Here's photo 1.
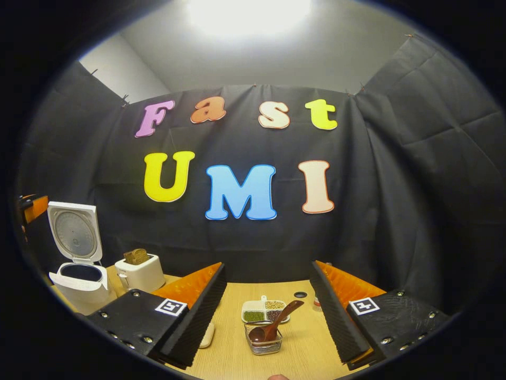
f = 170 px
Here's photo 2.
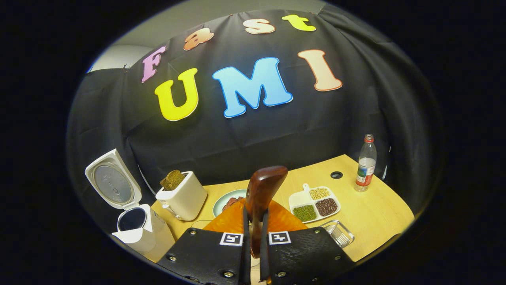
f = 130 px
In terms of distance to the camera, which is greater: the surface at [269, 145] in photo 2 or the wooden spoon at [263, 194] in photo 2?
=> The surface at [269, 145] in photo 2, it's more distant.
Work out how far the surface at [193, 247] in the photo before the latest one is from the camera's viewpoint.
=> The camera is 79.3 centimetres from the surface at [193, 247] in the photo before the latest one.
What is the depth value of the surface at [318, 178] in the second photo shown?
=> About 48.7 centimetres from the camera.
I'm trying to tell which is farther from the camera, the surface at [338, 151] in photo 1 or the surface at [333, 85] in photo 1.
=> It's the surface at [333, 85] in photo 1.
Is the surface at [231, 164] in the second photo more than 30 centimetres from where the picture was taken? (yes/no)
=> Yes
